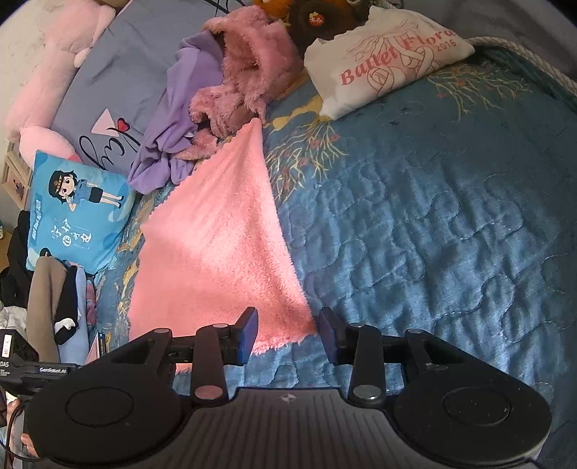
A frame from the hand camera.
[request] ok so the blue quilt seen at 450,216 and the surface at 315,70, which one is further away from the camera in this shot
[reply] It would be the surface at 315,70.
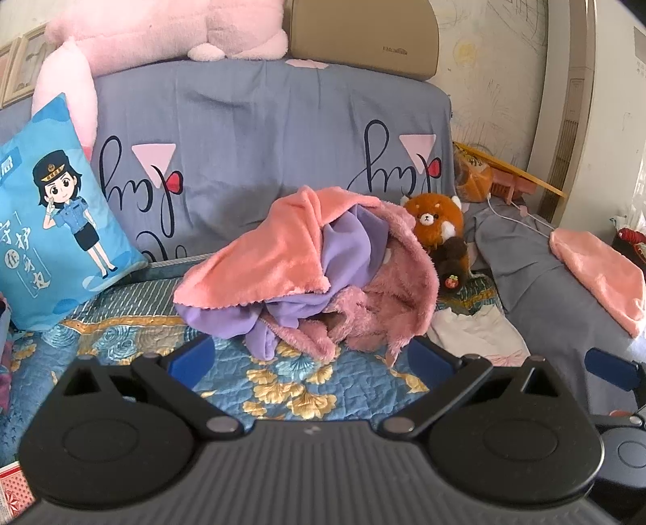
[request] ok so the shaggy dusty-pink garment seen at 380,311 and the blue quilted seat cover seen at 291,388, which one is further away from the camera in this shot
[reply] It would be the shaggy dusty-pink garment.
